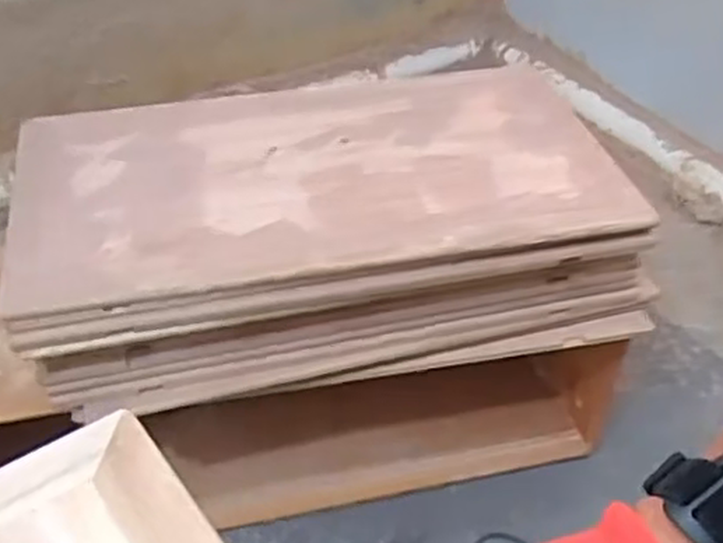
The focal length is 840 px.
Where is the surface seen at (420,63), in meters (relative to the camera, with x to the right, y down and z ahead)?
(0.149, -0.527, 2.137)

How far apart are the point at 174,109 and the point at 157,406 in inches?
16.75

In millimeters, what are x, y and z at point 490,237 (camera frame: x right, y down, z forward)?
(146, -39, 960)

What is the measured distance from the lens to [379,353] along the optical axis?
1039 mm

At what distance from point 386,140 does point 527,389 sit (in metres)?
0.566

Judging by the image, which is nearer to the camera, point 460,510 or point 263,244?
point 263,244

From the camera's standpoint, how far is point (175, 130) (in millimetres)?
1138

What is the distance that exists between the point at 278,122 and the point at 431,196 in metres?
0.254

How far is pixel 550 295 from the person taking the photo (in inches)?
42.32

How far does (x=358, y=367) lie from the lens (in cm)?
103.6

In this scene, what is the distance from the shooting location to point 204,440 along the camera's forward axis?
1.320 m

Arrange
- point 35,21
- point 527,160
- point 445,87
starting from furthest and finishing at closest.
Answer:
point 35,21
point 445,87
point 527,160

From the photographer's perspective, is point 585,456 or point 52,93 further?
point 52,93

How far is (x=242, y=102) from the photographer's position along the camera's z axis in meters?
1.168

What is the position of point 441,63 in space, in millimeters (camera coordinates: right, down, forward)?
(204, -533, 2165)

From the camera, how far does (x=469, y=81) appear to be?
47.84 inches

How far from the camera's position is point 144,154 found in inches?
43.24

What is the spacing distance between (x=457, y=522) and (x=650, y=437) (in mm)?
366

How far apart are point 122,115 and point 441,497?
747mm

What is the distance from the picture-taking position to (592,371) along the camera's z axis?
4.724ft

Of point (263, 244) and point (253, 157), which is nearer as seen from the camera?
point (263, 244)

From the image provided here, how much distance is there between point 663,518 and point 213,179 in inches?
32.58

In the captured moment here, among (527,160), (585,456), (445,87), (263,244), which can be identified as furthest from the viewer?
(585,456)
